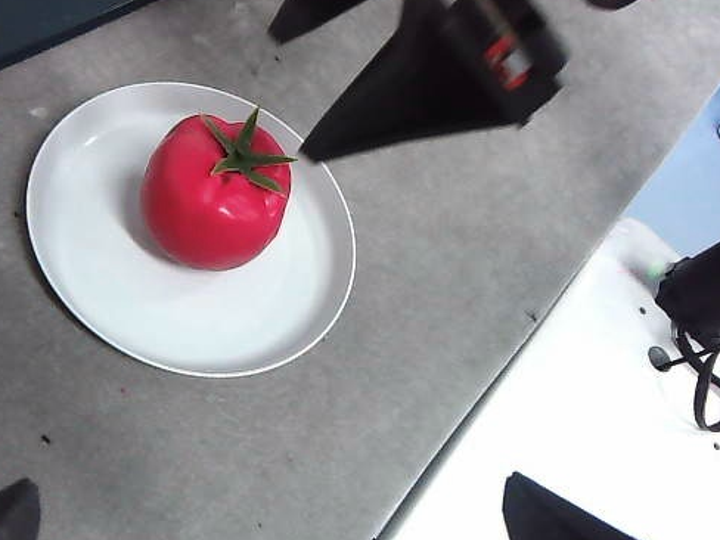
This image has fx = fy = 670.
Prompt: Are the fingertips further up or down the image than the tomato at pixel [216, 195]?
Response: down

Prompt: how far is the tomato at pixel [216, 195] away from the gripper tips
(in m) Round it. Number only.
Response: 0.23

